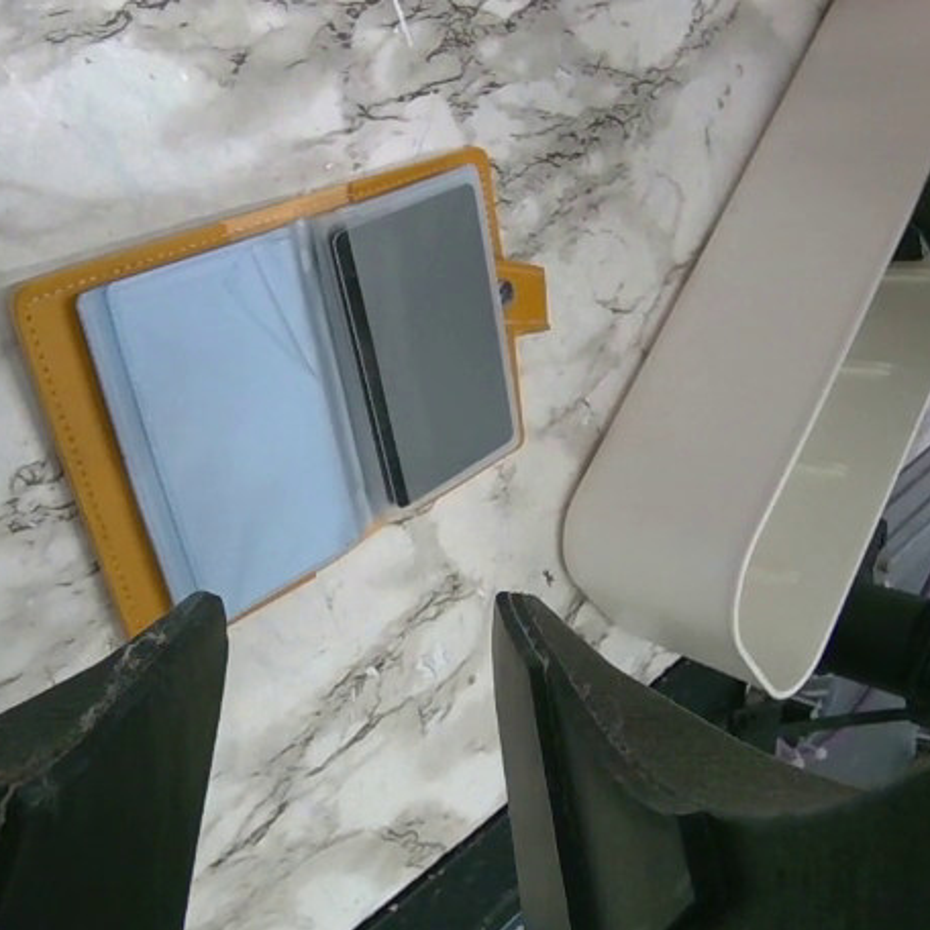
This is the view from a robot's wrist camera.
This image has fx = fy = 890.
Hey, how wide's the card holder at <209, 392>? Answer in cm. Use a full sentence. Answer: A gripper closing on the card holder at <209, 392> needs an opening of about 9.8 cm.
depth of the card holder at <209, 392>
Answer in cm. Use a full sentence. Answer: From the lens, the card holder at <209, 392> is about 22.1 cm away.
